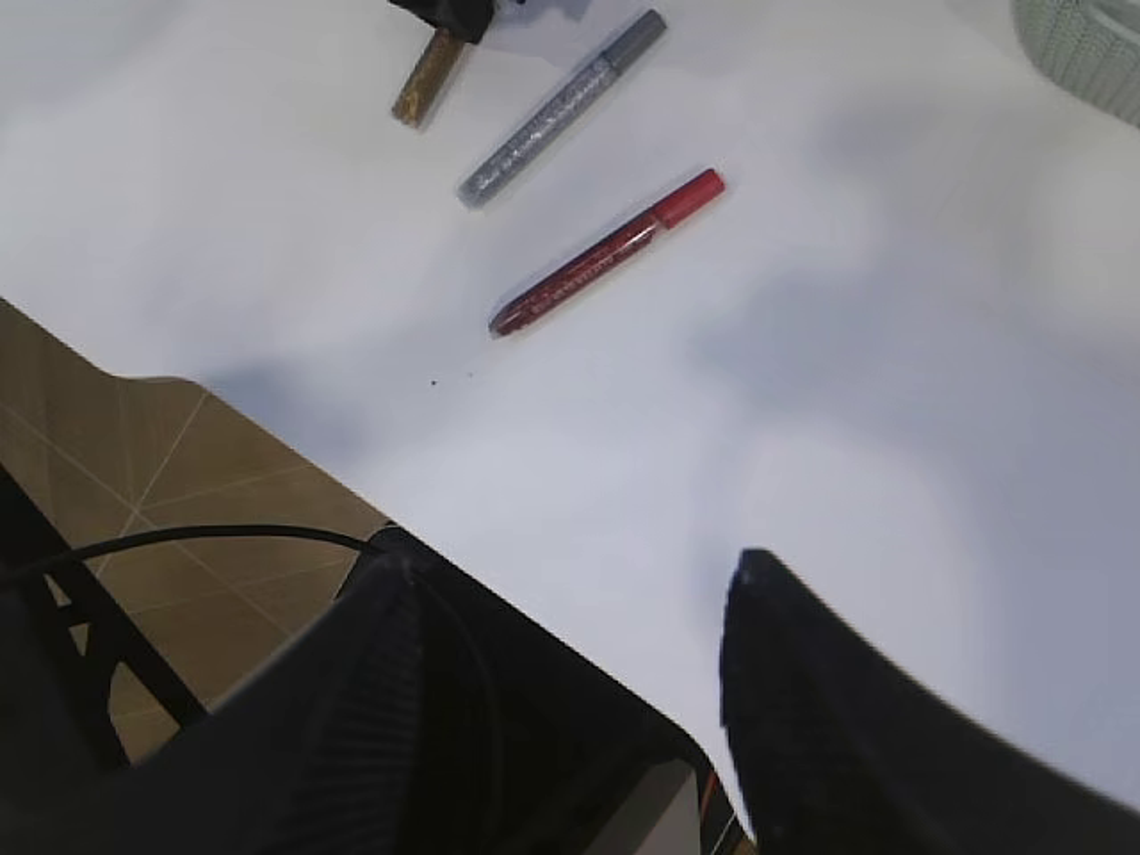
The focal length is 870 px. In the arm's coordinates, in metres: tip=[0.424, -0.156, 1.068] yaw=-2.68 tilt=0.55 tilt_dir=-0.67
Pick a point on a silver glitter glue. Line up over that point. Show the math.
Silver glitter glue: at (599, 75)
Spot straight below the gripper: (712, 489)
Gap right in the image ≈ -0.052 m
Gap up in the image ≈ 0.201 m
Image right, in the arm's axes = (cos(yaw), sin(yaw)) = (cos(-2.68), sin(-2.68)) = (-0.895, -0.445)
Image up, in the arm's axes = (-sin(yaw), cos(yaw)) = (0.445, -0.895)
Move = gap right · image right + gap up · image up = -0.052 · (-0.895, -0.445) + 0.201 · (0.445, -0.895) = (0.136, -0.157) m
Target = tip + move = (0.424, -0.156) + (0.136, -0.157) = (0.560, -0.313) m
Length of the move = √(0.136² + (-0.157)²) = 0.208 m
Already lined up (within 0.02 m)? 0.208 ≥ 0.02, so no
